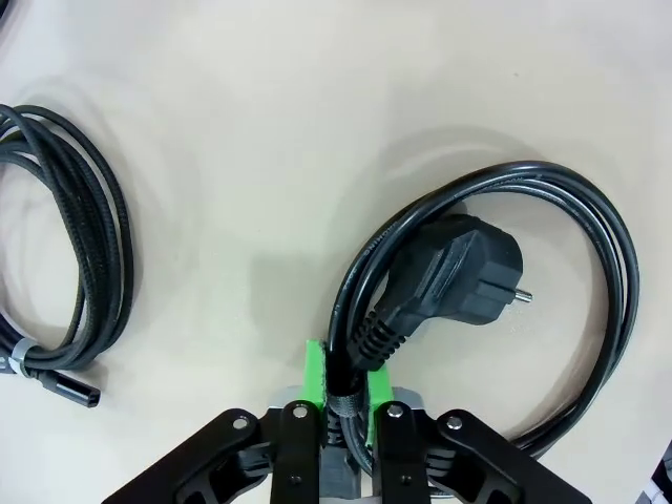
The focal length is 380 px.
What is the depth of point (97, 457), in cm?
18.8
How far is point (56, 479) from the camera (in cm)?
20.1
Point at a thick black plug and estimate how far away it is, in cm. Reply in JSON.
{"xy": [458, 270], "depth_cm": 11.4}
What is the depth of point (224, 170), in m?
0.141
